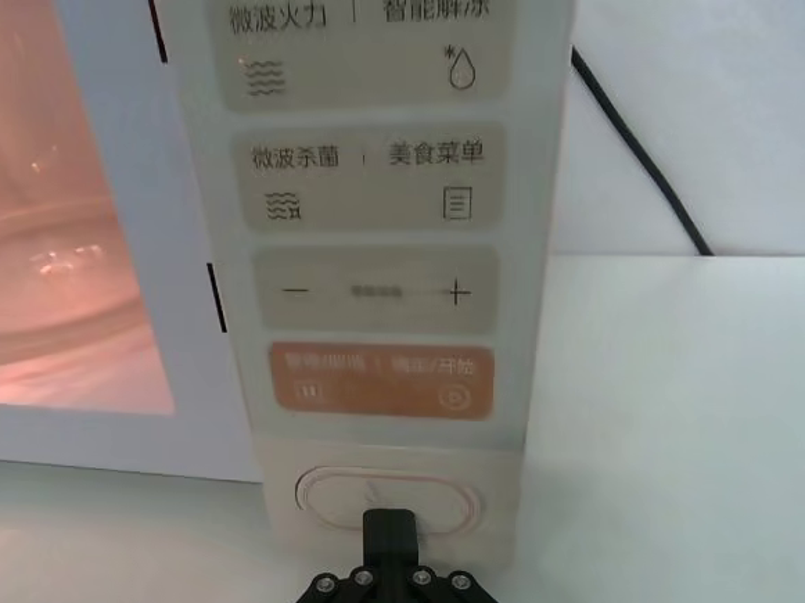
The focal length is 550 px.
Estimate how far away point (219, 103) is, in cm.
11.7
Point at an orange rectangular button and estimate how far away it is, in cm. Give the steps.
Pixel: (381, 381)
Endpoints: (271, 377), (493, 383)
Apparent size = sqrt((493 - 271)^2 + (383 - 377)^2) = 222 px
Actual size: about 6.1 cm
Distance from the camera = focal length * actual size / apparent size = 550 * 6.1 / 222 = 15.1 cm
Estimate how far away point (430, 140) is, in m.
0.114
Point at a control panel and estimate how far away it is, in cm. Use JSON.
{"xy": [376, 207], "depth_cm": 12.3}
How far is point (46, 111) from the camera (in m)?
0.425
